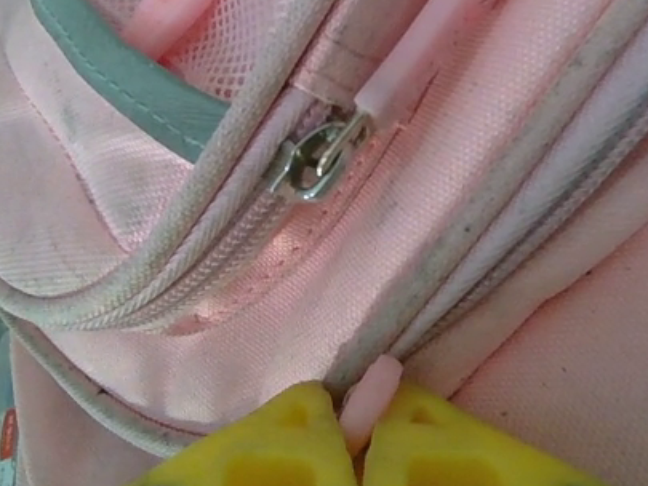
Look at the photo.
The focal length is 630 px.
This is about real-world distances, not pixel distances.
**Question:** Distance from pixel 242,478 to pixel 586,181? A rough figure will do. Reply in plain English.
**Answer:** It comes to 6 cm.

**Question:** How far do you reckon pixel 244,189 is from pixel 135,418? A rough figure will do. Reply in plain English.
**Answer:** Just about 6 cm.

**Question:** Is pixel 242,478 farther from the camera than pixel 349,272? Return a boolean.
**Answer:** false

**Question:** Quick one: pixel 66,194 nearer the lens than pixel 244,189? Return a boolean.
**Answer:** false

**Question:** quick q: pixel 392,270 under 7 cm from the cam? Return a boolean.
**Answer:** false

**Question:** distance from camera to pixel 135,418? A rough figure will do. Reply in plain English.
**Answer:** The camera is 13 cm from pixel 135,418.

